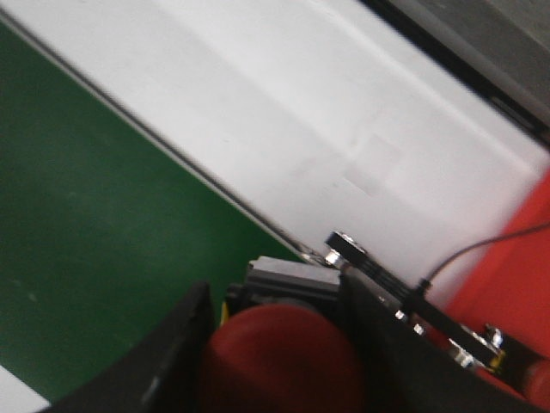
Pick the farther one: the surface at x=15, y=35 or the surface at x=512, y=89.
=> The surface at x=512, y=89.
Say how far the surface at x=15, y=35 is from the surface at x=366, y=107.
=> 0.228 m.
How far away from the viewer does the surface at x=532, y=246 sit?
=> 0.313 m.
Would you say the surface at x=366, y=107 is behind the surface at x=66, y=116, depth-wise, from the camera's view? Write 1 for yes and 0 for no.
=> 1
